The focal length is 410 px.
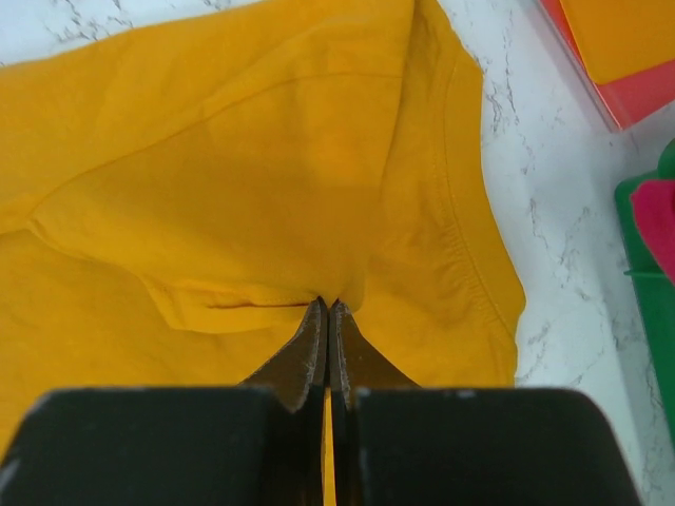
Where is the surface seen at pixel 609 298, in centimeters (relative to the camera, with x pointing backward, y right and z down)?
(-23.3, 15.6, 2.6)

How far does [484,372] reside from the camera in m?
0.218

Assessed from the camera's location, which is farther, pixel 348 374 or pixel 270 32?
pixel 270 32

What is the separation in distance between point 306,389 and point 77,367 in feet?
0.665

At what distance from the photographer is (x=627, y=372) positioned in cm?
23.3

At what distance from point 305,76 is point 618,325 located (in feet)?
0.733

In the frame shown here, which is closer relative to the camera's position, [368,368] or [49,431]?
[49,431]

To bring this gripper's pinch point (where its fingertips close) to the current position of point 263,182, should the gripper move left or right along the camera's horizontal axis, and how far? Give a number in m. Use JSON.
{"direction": "left", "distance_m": 0.035}

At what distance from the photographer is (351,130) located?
218mm

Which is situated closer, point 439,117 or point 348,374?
point 348,374

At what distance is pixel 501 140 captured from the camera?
0.232m

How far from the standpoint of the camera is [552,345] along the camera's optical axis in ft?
0.762

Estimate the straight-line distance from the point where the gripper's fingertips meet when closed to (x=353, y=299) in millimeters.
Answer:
44

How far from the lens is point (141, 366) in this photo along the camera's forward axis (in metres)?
0.223

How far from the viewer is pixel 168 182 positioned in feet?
0.657

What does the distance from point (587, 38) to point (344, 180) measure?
0.484 feet

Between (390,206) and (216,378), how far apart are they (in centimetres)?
13.4

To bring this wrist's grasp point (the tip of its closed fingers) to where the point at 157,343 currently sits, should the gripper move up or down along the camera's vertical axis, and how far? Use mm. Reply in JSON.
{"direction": "down", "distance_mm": 28}

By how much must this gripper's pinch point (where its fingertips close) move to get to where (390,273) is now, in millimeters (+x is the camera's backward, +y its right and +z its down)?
(-68, 31, -11)

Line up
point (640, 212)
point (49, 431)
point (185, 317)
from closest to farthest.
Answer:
1. point (49, 431)
2. point (640, 212)
3. point (185, 317)

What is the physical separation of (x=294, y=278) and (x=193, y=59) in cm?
13.0

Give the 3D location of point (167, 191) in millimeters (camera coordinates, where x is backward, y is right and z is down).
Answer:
(-197, -81, -30)

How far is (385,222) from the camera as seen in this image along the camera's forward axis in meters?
0.219

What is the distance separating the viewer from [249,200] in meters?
0.205

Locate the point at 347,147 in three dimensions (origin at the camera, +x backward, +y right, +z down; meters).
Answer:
(-0.218, 0.006, -0.057)

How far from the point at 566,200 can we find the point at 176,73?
225 millimetres

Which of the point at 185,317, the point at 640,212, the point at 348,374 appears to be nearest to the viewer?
the point at 348,374
